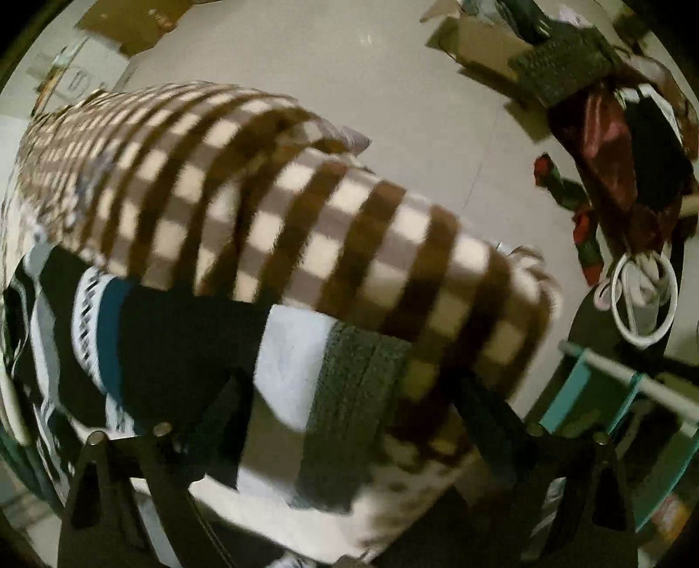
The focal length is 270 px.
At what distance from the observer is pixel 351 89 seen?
0.44m

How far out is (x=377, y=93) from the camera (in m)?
0.43

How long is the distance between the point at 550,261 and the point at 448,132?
32.5 centimetres

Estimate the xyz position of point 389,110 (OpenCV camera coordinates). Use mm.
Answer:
(80, -369, 434)

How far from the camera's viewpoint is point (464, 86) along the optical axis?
1.341 ft

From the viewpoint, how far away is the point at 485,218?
1.408 ft

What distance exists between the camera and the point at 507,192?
1.374 ft

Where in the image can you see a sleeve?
(279,375)

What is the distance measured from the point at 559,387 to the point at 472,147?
0.52 metres

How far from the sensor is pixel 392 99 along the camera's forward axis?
1.416ft

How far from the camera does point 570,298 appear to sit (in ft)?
1.35

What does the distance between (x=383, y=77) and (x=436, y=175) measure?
26.7 cm

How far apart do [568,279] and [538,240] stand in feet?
0.36

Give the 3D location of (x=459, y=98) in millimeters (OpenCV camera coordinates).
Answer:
(233, -413, 412)

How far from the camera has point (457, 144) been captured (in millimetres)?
423
